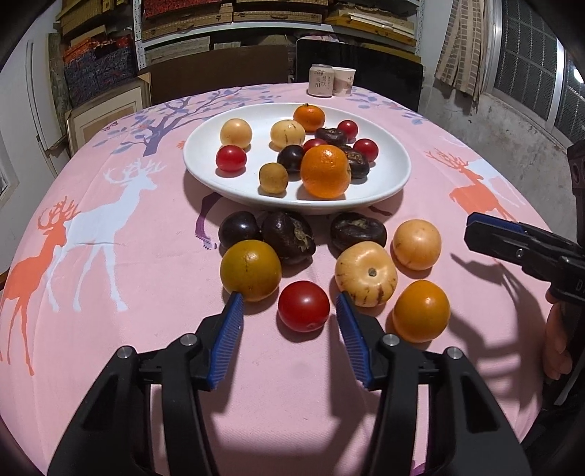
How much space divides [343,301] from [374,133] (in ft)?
0.863

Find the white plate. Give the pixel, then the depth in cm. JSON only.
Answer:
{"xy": [204, 160], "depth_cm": 22.2}

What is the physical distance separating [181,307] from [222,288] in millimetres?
31

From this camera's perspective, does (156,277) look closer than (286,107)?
Yes

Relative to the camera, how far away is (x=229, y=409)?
94mm

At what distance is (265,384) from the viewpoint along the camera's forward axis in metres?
0.106

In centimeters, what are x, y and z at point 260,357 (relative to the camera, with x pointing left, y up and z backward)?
(1.7, -6.7, -11.7)

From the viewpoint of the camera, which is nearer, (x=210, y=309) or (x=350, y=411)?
(x=350, y=411)

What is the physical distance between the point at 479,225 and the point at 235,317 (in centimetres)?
15.0

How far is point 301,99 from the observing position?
46.6 centimetres

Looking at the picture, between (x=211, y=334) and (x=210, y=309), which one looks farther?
(x=210, y=309)

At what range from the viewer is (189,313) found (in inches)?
5.15

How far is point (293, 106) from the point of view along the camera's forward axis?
0.315 meters

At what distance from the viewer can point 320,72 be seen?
44.5 centimetres

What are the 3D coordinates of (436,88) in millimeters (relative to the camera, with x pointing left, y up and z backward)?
(-1115, 1153, -1131)

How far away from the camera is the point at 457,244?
0.179 meters

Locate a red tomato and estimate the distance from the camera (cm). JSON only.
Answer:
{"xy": [303, 306], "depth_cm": 11.6}

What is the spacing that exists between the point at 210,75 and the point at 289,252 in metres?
1.352

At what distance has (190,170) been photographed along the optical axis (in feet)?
0.579
